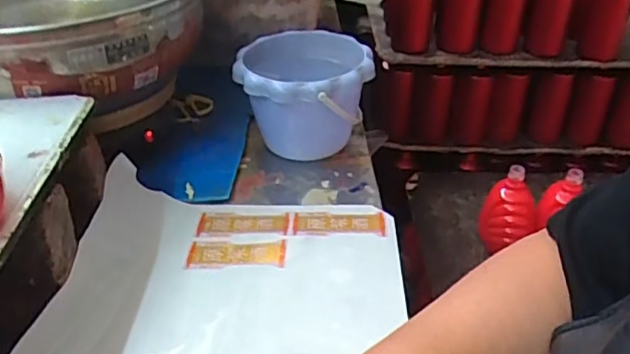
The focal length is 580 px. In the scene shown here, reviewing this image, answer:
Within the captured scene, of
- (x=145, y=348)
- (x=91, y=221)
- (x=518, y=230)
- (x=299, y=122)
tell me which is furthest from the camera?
(x=518, y=230)

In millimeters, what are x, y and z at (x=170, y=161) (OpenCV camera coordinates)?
(-159, -18, 641)

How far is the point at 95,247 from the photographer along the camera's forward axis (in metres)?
0.489

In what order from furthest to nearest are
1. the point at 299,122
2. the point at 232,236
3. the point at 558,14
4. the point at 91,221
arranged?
the point at 558,14 > the point at 299,122 > the point at 232,236 > the point at 91,221

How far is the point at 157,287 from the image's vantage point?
1.655ft

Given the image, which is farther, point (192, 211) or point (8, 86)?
point (192, 211)

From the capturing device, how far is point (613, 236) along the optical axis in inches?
11.95

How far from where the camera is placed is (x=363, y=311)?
0.486 metres

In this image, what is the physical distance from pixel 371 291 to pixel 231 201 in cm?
19.1

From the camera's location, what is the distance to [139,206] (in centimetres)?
56.5

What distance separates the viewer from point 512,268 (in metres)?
0.334

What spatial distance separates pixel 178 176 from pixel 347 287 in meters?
0.235

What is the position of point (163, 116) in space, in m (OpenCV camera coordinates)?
(-0.185, -0.074, 0.712)

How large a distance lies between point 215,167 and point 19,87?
21.3cm

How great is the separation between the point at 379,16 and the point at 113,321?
109.1 cm

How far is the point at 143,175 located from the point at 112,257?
0.359ft

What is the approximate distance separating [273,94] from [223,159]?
4.40 inches

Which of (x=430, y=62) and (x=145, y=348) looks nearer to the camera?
(x=145, y=348)

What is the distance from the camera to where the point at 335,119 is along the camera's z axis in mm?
617

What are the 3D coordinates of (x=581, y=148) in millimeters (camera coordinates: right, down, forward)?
(634, -68, 1387)

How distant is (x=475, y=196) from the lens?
48.85 inches

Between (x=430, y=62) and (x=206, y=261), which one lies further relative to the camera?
(x=430, y=62)

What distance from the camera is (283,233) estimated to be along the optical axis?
1.868ft
